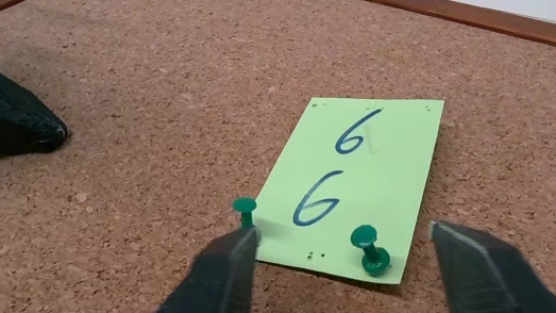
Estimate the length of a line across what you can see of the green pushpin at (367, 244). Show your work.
Physical size ≈ 1.4 cm
Endpoints: (359, 227), (382, 273)
Size in pixels = √((382 - 359)² + (273 - 227)²) = 51 px
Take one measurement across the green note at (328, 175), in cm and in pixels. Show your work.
Physical size ≈ 5.1 cm
Endpoints: (276, 164), (421, 196)
Size in pixels = √((421 - 276)² + (196 - 164)²) = 148 px
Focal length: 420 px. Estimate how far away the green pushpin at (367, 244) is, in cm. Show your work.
Distance = focal length · physical size / size in pixels = 420 · 1.4 / 51 = 11.5 cm
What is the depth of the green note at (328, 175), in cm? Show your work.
Distance = focal length · physical size / size in pixels = 420 · 5.1 / 148 = 14.5 cm
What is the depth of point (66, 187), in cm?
14.3
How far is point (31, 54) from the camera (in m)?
0.203
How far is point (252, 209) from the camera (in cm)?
12.7
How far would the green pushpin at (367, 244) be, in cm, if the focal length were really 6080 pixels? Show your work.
Distance = focal length · physical size / size in pixels = 6080 · 1.4 / 51 = 166.9 cm
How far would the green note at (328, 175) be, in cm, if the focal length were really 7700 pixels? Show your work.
Distance = focal length · physical size / size in pixels = 7700 · 5.1 / 148 = 265.3 cm
